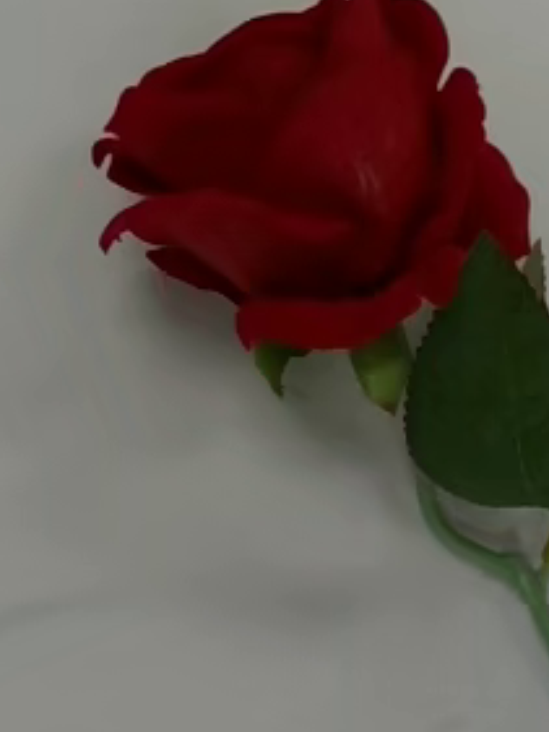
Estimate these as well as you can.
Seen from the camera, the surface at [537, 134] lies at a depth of 267mm.
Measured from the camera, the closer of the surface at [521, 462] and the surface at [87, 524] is the surface at [521, 462].
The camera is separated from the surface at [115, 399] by 242mm.
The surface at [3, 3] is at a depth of 246mm.
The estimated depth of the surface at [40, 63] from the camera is 246mm.
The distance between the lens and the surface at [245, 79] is 197mm.
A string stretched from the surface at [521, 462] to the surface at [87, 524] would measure 100mm.
